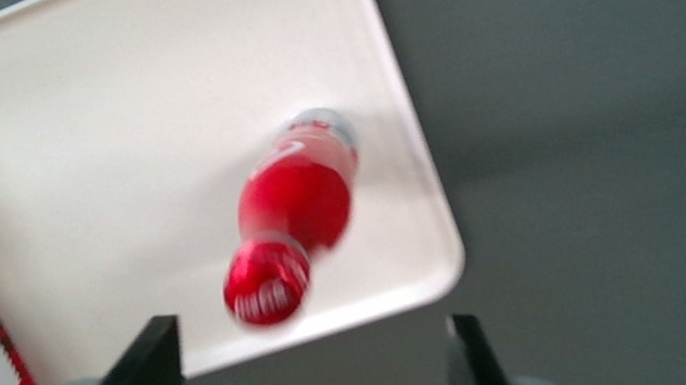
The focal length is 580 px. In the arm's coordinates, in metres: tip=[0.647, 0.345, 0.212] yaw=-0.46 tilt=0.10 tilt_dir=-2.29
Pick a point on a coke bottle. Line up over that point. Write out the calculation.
Coke bottle: at (289, 213)
Going straight down, the gripper lands at: (323, 232)
Error right in the picture ≈ -0.014 m
Error up in the picture ≈ 0.008 m
Picture right, in the arm's axes = (cos(yaw), sin(yaw)) = (cos(-0.46), sin(-0.46)) = (0.896, -0.444)
Picture up, in the arm's axes = (-sin(yaw), cos(yaw)) = (0.444, 0.896)
Move = error right * picture right + error up * picture up = -0.014 * (0.896, -0.444) + 0.008 * (0.444, 0.896) = (-0.009, 0.013) m
Target = tip + move = (0.647, 0.345) + (-0.009, 0.013) = (0.638, 0.358) m
Length of the move = sqrt((-0.009)^2 + 0.013^2) = 0.016 m
Lined up before the move (within 0.02 m)? 0.016 < 0.02, so yes
